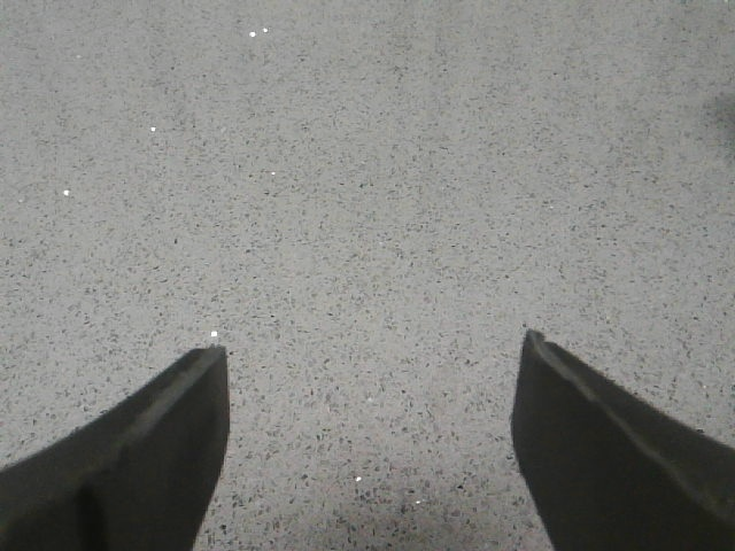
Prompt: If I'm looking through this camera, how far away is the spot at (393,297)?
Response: 33.4cm.

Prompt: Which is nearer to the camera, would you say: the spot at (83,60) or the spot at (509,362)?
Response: The spot at (509,362).

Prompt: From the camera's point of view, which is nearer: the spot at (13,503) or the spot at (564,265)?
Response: The spot at (13,503).

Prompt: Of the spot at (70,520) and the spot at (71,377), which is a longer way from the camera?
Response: The spot at (71,377).

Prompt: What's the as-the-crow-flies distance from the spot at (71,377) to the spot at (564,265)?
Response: 29.0cm.

